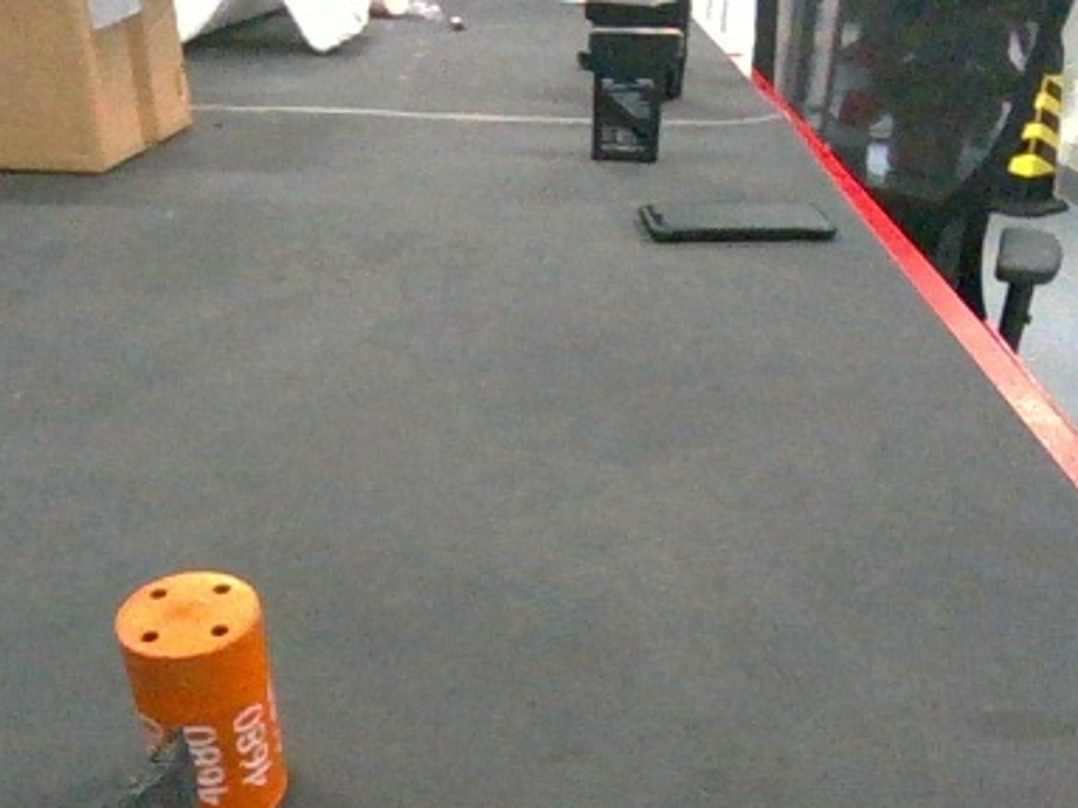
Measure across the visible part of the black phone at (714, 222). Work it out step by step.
Physical span ≈ 16.7 cm
Opposite edges: (643, 222), (828, 222)
Apparent span = 828 - 643 = 185 px
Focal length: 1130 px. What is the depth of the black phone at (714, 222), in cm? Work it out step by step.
Depth = focal length × physical span / apparent span = 1130 × 16.7 / 185 = 102.0 cm
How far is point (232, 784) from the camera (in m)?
0.370
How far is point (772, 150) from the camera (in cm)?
129.0
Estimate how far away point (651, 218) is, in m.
1.012
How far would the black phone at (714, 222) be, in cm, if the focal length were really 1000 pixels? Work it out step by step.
Depth = focal length × physical span / apparent span = 1000 × 16.7 / 185 = 90.3 cm
